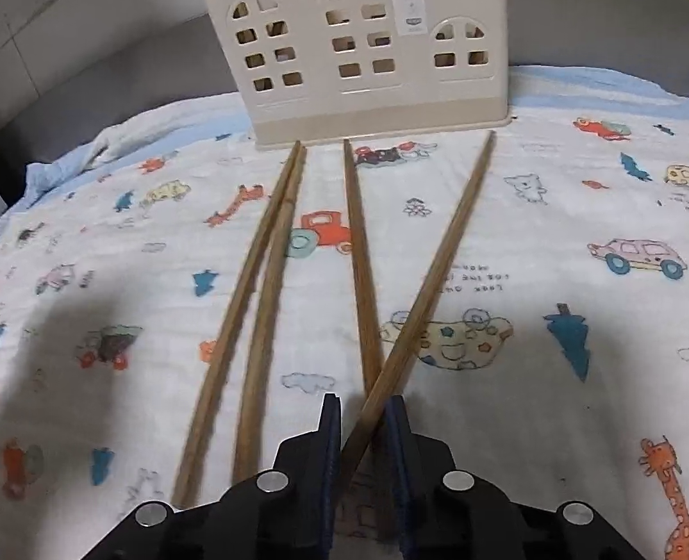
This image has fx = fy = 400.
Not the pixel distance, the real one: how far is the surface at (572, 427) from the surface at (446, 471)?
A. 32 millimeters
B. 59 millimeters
B. 59 millimeters
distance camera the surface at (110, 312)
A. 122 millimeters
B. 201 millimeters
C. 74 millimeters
B. 201 millimeters
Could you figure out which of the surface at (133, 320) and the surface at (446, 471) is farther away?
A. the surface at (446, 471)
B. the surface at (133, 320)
B. the surface at (133, 320)
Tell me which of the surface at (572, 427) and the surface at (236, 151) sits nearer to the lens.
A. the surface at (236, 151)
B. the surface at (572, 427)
B. the surface at (572, 427)
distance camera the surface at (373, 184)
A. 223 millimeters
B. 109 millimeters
A. 223 millimeters
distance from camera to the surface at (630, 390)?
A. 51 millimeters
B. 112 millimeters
B. 112 millimeters
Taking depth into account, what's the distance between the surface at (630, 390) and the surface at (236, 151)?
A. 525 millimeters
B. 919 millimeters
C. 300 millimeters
C. 300 millimeters
